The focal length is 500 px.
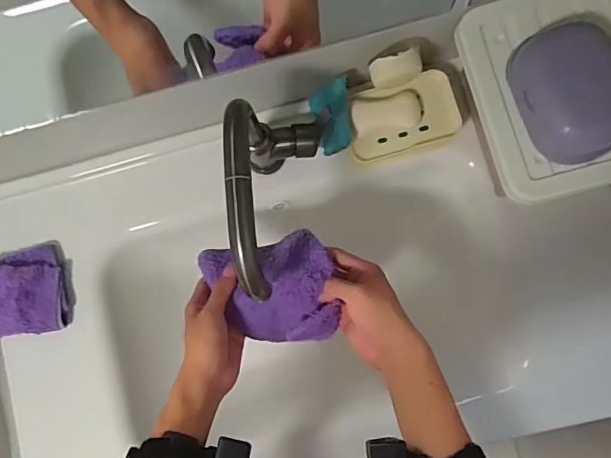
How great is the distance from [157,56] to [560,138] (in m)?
0.425

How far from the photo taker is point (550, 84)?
48.6 cm

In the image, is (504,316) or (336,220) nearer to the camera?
(504,316)

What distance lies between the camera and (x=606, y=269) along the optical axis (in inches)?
24.44

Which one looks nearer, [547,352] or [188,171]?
[547,352]

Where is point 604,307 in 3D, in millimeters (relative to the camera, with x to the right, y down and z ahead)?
(368, 97, 623)

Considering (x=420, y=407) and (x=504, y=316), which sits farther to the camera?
(x=504, y=316)

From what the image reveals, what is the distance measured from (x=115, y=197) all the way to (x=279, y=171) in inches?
10.36

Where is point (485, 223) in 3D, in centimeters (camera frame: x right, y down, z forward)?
(23.9, -0.6, 67.2)

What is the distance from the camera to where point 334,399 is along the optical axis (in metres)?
0.674

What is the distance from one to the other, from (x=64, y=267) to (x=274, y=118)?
0.336m

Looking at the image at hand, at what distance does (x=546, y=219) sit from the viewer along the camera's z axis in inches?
25.37

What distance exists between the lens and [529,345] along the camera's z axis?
663 mm

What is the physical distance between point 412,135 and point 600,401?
1.321ft

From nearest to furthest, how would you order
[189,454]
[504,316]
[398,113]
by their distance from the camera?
[189,454] < [398,113] < [504,316]

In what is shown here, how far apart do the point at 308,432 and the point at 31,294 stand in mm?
384

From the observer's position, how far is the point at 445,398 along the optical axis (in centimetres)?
44.2

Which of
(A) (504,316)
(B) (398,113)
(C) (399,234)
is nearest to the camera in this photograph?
(B) (398,113)

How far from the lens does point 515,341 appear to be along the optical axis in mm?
672

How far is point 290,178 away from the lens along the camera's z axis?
66.7cm

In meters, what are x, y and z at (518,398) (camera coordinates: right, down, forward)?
(0.280, 0.225, 0.659)

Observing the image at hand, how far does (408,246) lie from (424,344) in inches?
11.83

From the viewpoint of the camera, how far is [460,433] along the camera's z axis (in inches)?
16.86
